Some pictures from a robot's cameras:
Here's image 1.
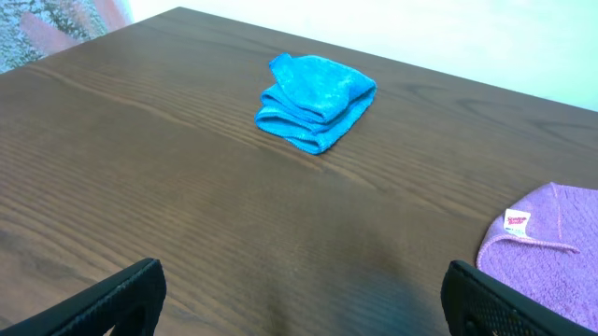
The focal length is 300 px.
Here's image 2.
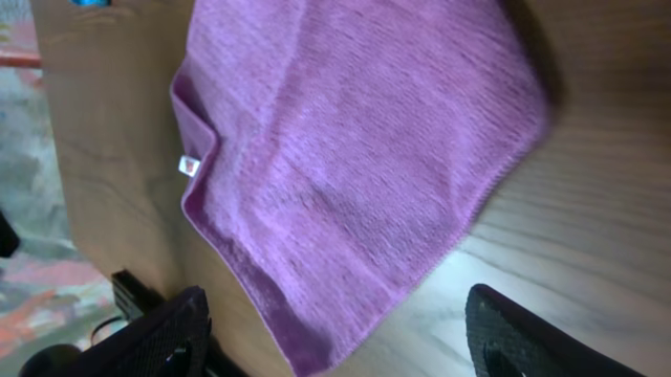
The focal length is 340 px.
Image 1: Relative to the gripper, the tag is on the right.
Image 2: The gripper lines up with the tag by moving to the left.
